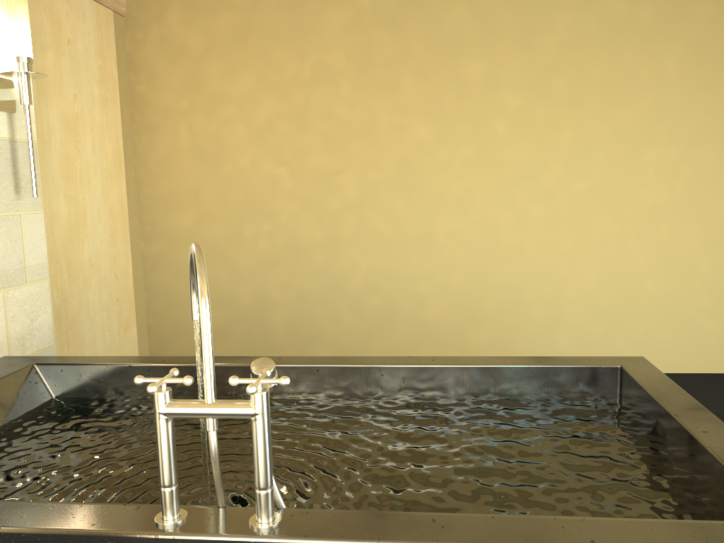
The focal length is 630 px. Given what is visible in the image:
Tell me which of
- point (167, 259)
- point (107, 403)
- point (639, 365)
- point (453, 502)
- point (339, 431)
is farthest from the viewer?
point (167, 259)

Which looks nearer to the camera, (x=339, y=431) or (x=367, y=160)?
(x=339, y=431)

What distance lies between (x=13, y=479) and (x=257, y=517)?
80cm

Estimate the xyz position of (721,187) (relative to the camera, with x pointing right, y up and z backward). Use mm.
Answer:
(2300, 479, -4011)

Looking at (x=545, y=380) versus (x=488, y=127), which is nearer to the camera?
(x=545, y=380)

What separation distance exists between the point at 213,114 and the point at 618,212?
2801mm

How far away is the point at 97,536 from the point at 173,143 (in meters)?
3.70

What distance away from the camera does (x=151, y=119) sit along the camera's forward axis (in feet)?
14.4

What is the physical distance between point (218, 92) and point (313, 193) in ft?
3.11

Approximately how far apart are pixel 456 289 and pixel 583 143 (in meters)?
1.26

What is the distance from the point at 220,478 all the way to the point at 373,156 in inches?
133

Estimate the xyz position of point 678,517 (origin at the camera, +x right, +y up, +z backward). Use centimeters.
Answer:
(62, -50, -123)

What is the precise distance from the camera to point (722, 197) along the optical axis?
4019 mm

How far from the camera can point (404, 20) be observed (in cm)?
411

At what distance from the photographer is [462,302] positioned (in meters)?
4.29

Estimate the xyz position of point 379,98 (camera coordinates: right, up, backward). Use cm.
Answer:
(12, 109, -419)

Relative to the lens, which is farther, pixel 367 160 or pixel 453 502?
pixel 367 160

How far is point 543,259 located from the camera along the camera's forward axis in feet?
13.8

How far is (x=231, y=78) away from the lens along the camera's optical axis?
4284mm

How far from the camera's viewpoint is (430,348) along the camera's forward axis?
435cm

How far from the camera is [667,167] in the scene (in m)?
4.04

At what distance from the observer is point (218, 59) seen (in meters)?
4.28

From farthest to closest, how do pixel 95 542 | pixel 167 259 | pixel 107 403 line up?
pixel 167 259 → pixel 107 403 → pixel 95 542
